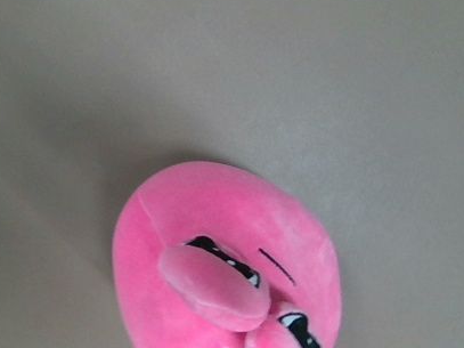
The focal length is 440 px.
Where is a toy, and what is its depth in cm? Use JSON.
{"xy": [222, 259], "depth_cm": 23.1}
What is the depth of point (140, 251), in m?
0.28
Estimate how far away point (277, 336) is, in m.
0.22
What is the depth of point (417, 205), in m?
0.37
